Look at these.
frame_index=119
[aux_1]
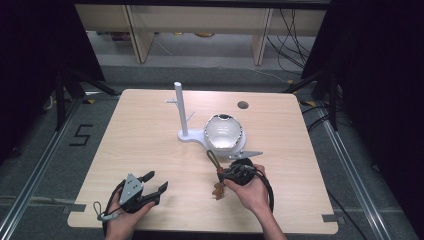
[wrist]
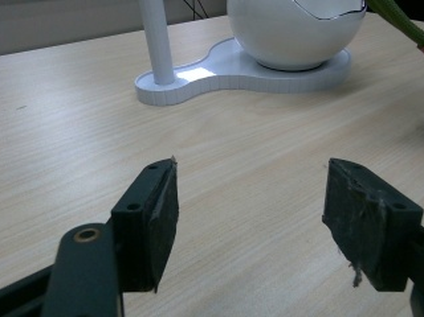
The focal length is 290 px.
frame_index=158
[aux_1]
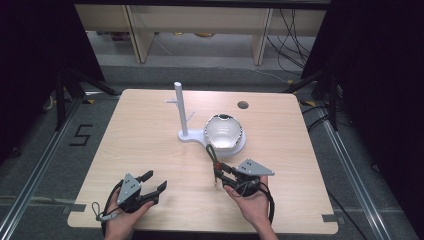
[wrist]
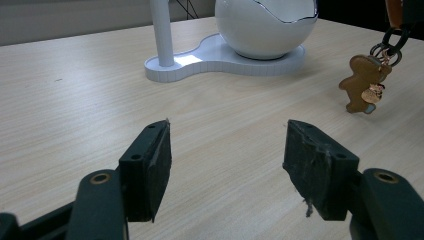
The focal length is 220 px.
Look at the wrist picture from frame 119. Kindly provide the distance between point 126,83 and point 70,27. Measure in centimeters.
They're about 140.7 cm apart.
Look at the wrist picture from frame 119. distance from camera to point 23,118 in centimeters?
The camera is 27.0 cm from point 23,118.
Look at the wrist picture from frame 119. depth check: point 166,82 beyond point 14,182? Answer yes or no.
yes
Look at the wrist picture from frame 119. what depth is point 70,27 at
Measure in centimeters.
Estimated at 145.7 cm.
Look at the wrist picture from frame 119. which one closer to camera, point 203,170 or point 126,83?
It's point 203,170.
